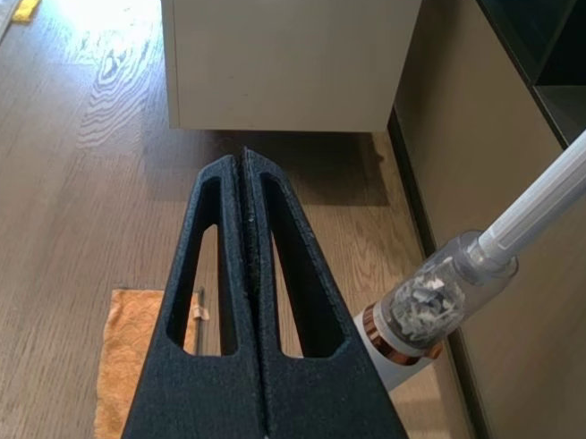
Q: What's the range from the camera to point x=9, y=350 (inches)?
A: 30.7 in or so.
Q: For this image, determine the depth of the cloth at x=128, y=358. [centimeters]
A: 79.7 cm, roughly.
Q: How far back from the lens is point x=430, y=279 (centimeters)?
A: Around 59.6 cm.
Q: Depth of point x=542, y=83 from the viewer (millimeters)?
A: Point x=542, y=83 sits about 676 mm away.
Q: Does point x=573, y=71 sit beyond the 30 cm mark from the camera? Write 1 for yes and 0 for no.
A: 1
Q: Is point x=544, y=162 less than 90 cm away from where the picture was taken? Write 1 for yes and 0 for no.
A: 1
